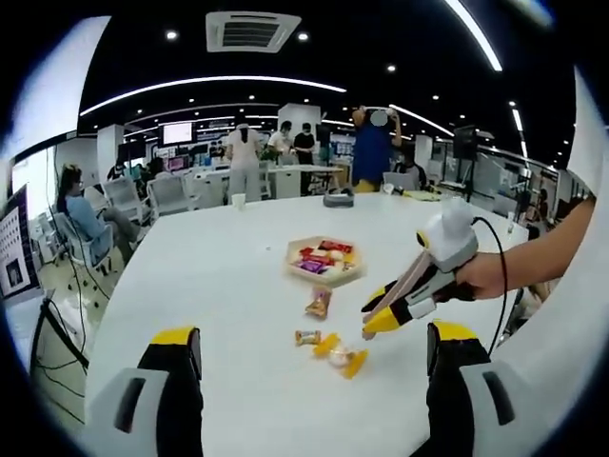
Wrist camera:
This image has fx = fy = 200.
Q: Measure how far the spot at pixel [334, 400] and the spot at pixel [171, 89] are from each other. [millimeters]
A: Just about 5416 mm.
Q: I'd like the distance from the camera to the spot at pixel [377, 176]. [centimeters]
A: It's 162.9 cm away.
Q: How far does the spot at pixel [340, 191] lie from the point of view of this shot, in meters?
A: Roughly 1.083 m.
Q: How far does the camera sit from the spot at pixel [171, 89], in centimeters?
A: I'd estimate 284.3 cm.
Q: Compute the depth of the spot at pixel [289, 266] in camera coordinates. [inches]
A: About 18.4 in.
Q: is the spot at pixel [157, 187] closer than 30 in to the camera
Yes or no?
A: no
